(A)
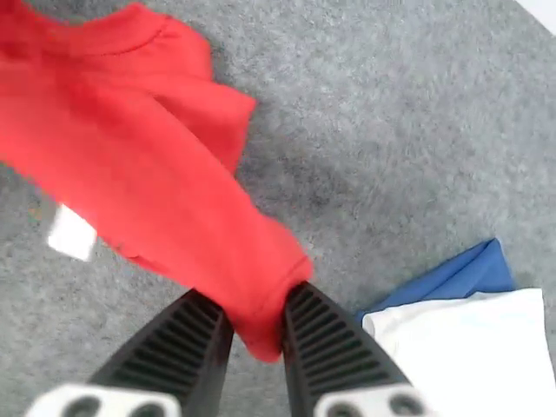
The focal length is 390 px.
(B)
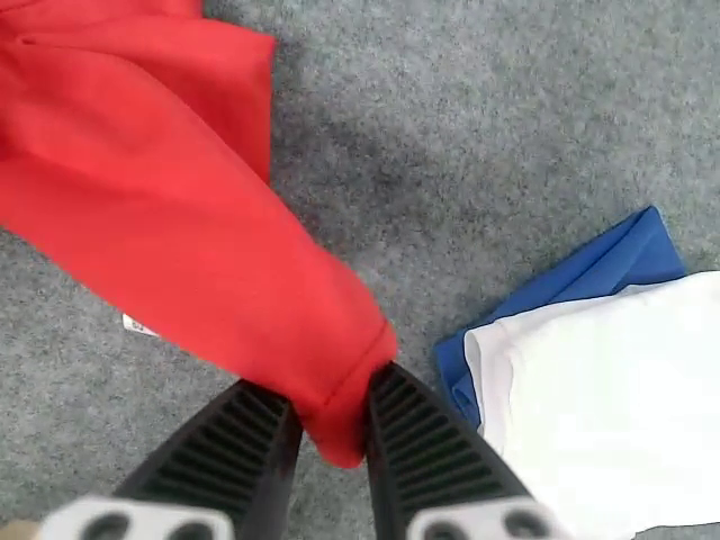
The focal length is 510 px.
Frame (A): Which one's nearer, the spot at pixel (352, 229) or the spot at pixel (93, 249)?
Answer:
The spot at pixel (93, 249)
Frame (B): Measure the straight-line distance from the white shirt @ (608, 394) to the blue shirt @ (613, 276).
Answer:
6.9 centimetres
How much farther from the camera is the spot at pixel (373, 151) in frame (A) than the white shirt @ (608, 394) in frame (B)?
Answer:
4.5 centimetres
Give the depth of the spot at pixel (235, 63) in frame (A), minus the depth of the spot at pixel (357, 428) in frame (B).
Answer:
17.7 centimetres
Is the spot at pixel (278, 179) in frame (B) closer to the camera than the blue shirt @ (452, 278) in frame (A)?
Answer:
Yes
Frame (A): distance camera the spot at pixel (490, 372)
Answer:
32.2 centimetres
